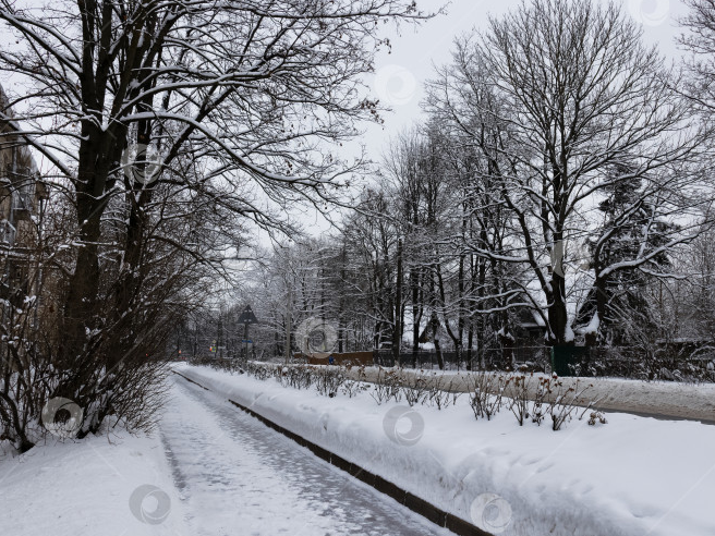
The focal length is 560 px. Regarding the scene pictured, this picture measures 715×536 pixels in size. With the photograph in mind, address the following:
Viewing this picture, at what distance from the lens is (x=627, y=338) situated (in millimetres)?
19934

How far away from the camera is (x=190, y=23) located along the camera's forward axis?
11426 millimetres

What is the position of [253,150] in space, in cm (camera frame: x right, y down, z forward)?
(-206, -232, 1129)

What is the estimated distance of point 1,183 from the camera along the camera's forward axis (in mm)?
8905

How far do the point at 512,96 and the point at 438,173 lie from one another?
6943 mm

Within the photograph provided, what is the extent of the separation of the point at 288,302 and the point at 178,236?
39.6m

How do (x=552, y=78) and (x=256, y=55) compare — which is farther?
(x=552, y=78)

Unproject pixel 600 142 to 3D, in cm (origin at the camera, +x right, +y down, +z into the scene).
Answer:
(917, -476, 2101)

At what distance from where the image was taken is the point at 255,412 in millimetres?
14531

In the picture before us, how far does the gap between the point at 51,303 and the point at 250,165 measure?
167 inches

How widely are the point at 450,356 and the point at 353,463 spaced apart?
22.1 m

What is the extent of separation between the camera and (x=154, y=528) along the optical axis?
4800 mm

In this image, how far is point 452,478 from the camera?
5.67m

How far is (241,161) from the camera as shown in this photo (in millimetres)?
9866

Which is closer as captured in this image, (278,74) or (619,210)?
(278,74)

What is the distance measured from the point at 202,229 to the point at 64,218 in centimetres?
512

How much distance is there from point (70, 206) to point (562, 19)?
1918 centimetres

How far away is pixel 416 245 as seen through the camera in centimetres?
2522

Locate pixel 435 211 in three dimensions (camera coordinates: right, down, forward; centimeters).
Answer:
(457, -328, 3281)

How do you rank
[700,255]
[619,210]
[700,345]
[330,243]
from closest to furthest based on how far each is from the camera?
[700,345], [619,210], [700,255], [330,243]

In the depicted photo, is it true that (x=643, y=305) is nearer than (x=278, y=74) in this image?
No

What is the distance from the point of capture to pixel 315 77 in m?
9.83

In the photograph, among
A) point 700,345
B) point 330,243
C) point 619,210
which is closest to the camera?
point 700,345
